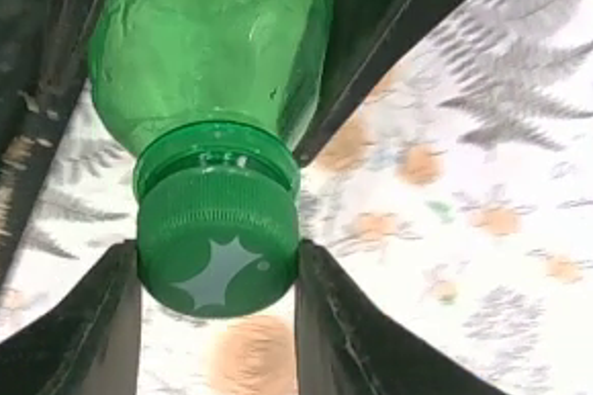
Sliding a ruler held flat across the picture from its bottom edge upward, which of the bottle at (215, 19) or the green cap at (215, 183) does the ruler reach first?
The green cap
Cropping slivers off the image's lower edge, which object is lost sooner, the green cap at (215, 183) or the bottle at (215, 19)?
The green cap
